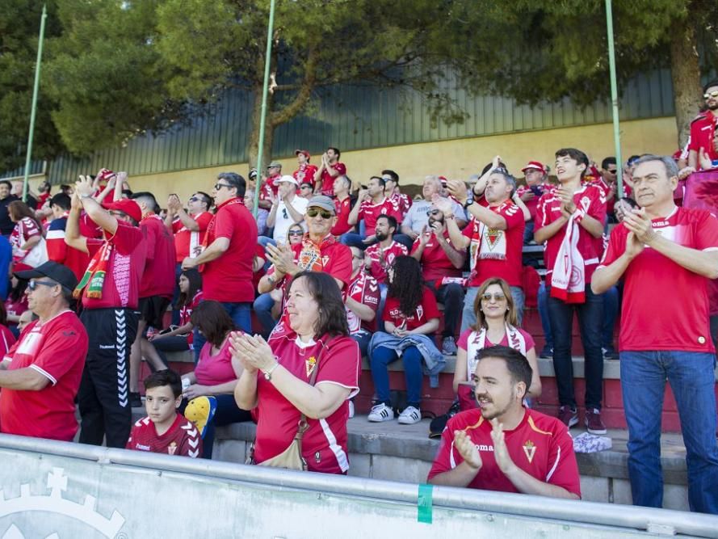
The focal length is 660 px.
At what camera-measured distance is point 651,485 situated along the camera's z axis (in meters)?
3.42

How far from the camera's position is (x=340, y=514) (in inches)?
89.6

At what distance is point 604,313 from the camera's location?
5250mm

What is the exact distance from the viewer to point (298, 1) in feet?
38.0

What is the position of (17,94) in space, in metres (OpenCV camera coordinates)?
(-8.07, -4.14, 15.56)

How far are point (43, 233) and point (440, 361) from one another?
5.63 metres

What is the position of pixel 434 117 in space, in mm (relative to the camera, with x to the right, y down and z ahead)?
(1601, -3238, 14145)

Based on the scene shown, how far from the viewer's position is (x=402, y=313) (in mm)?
5770

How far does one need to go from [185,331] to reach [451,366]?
3136 mm

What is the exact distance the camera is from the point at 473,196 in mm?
5680

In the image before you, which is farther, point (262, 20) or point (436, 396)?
point (262, 20)

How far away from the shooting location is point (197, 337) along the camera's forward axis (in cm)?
600

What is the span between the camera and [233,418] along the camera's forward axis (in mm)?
5087

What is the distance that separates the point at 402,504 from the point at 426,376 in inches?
128

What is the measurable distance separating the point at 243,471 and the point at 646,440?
2.15 metres

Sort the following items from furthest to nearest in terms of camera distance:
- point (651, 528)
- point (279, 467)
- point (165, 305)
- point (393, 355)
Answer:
point (165, 305) > point (393, 355) > point (279, 467) > point (651, 528)

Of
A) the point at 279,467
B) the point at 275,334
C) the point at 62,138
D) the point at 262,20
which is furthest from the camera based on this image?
the point at 62,138

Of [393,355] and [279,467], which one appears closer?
[279,467]

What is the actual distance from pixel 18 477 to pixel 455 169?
12261 mm

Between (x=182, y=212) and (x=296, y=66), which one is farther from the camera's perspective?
(x=296, y=66)

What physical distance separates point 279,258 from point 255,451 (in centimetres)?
146

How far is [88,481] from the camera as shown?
274 cm

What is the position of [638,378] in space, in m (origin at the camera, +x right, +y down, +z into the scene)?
(1.46, 0.57, 3.48)
